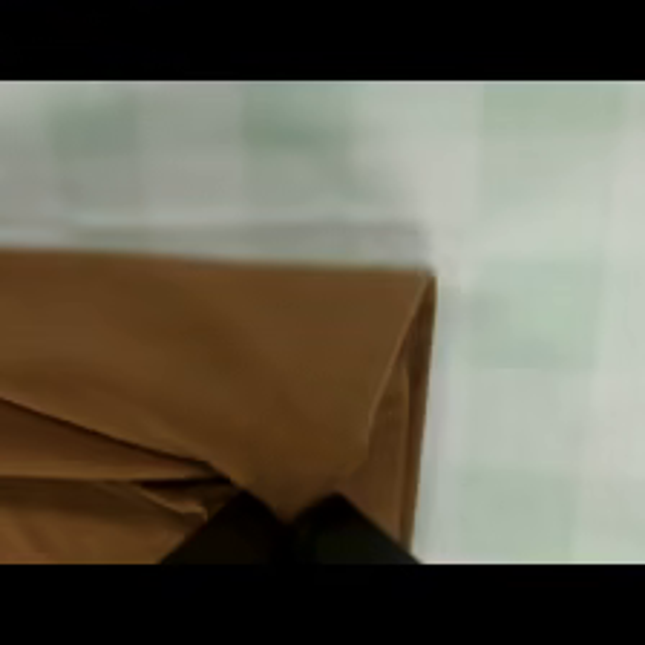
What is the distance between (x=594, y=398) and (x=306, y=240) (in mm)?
116

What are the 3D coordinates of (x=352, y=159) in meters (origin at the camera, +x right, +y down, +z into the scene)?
(0.025, -0.068, 0.227)

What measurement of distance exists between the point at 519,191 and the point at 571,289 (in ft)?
0.123

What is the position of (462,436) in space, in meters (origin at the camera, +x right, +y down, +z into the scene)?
(0.070, 0.030, 0.253)

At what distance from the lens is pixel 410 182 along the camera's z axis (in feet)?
0.732

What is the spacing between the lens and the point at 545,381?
234 millimetres

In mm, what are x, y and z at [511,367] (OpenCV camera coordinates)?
(82, 3, 236)

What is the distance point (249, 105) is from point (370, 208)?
56 mm

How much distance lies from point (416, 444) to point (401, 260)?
69 mm

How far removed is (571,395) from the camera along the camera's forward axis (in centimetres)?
23.3

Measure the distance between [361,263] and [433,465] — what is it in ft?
0.278

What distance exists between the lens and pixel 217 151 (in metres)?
0.240

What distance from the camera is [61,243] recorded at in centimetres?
27.4

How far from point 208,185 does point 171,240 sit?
0.027m

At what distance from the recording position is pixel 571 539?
254mm

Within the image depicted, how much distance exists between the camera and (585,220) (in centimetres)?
21.1

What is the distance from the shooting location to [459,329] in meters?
0.236

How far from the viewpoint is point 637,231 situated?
0.208 meters
